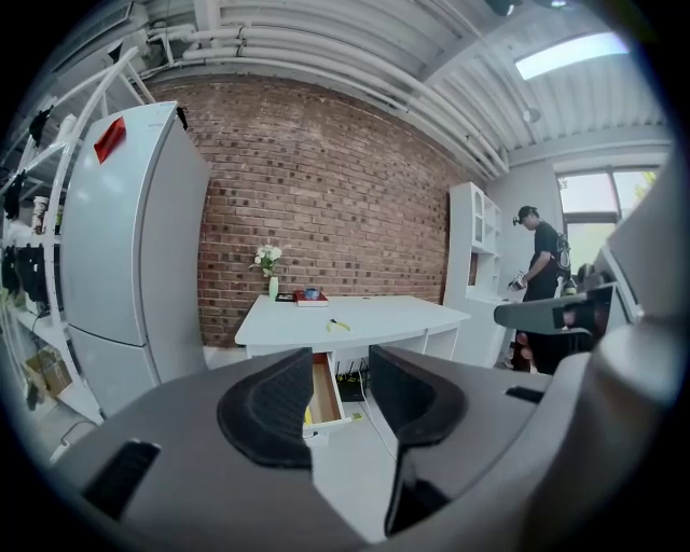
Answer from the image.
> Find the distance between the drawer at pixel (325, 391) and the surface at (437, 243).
Best guess: 1640 millimetres.
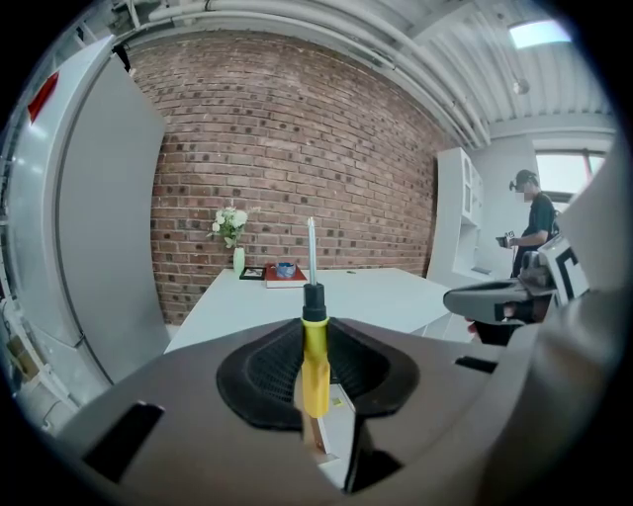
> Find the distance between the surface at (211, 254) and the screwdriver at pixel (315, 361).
Best guess: 782 millimetres.
